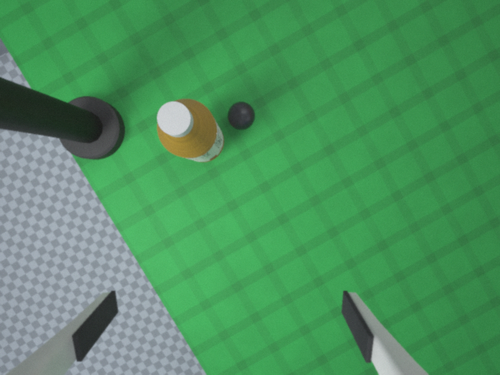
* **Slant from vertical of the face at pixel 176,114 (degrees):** 90
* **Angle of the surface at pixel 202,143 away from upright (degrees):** 31
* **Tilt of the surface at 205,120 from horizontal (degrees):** 59
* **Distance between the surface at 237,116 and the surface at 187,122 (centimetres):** 13
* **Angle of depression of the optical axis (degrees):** 87
